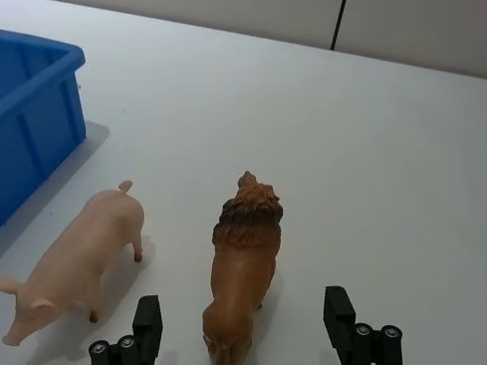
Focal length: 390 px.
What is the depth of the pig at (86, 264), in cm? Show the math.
True span ≈ 8.7 cm
Edge pixels: (3, 338), (143, 215)
Apparent span = √((143 − 3)² + (338 − 215)²) = 186 px
Distance from the camera = focal length × true span / apparent span = 390 × 8.7 / 186 = 18.2 cm
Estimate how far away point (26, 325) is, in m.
0.170
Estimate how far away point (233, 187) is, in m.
0.293
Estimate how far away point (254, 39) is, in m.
0.482
